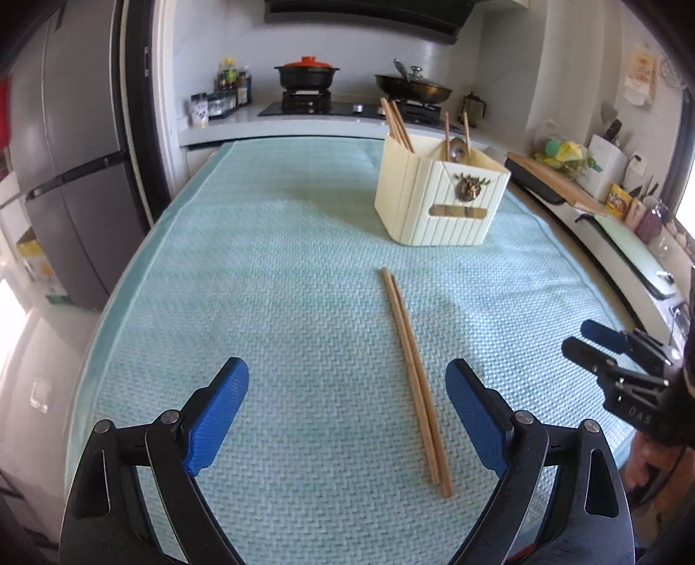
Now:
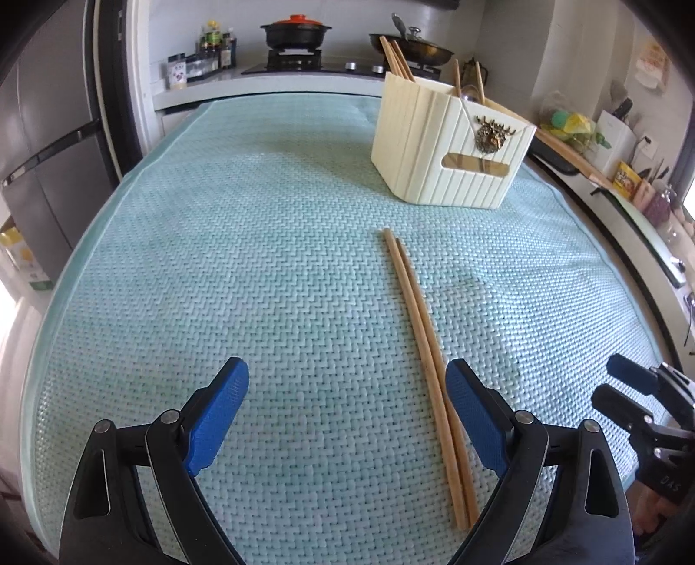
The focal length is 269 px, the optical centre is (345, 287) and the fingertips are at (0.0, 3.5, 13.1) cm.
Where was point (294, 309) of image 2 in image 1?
[316, 325]
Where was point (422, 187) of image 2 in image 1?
[413, 233]
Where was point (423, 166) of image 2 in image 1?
[413, 217]
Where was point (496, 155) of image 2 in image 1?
[474, 202]
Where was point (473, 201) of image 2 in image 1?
[457, 241]
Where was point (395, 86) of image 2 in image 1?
[392, 149]
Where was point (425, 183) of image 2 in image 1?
[415, 230]
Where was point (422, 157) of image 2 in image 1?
[412, 210]
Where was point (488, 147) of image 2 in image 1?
[466, 197]
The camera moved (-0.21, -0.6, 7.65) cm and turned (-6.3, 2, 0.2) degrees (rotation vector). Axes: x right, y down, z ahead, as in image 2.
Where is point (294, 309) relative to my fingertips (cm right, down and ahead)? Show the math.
Match in image 1: (316, 325)
Lens distortion: too large to triangulate
Estimated depth ≈ 17.6 cm
Right of the camera = (x - centre x) × depth / focal length = (294 - 345) × 17.6 / 269 = -3.3 cm
Down from the camera = (y - centre y) × depth / focal length = (309 - 287) × 17.6 / 269 = 1.4 cm
Offset = (right, down, depth) - fingertips = (-3.3, 1.4, 17.6) - (0.0, 3.5, 13.1) = (-3.3, -2.1, 4.5) cm
Between the fingers? no
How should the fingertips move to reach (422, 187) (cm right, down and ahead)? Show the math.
Match in image 1: (413, 233)
Lens distortion: too large to triangulate
Estimated depth ≈ 25.3 cm
Right of the camera ≈ 7.9 cm
Down from the camera ≈ -10.3 cm
Offset = (right, down, depth) - fingertips = (7.9, -10.3, 25.3) - (0.0, 3.5, 13.1) = (7.9, -13.8, 12.2) cm
Between the fingers? no
